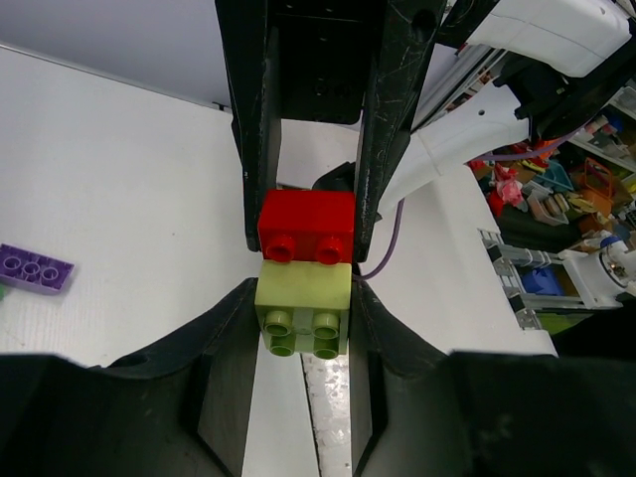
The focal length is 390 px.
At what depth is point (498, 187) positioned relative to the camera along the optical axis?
265.8 centimetres

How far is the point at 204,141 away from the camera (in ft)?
1.923

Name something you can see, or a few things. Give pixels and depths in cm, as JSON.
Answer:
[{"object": "lime lego", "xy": [303, 313], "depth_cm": 12.7}, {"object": "red lego", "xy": [306, 227], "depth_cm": 12.6}, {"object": "purple plate", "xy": [35, 268], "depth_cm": 37.0}]

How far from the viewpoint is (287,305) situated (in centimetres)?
12.5

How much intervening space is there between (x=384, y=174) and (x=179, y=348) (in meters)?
0.087

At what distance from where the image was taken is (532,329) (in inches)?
31.03

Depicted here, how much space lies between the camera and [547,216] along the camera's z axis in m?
2.972

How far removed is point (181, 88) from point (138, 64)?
0.243 feet

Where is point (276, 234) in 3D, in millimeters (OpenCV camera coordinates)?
(-12, -4, 128)

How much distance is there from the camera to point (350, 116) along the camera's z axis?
18.3 centimetres

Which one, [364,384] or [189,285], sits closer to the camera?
[364,384]

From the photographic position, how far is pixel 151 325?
0.415m

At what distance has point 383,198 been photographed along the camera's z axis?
47.8 centimetres

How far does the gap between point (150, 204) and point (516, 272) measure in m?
0.757

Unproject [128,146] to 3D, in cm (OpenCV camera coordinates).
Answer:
(-24.6, -13.0, 51.3)

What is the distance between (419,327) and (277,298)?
541mm

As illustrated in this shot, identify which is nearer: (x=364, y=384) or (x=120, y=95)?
(x=364, y=384)

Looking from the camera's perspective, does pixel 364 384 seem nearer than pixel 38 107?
Yes
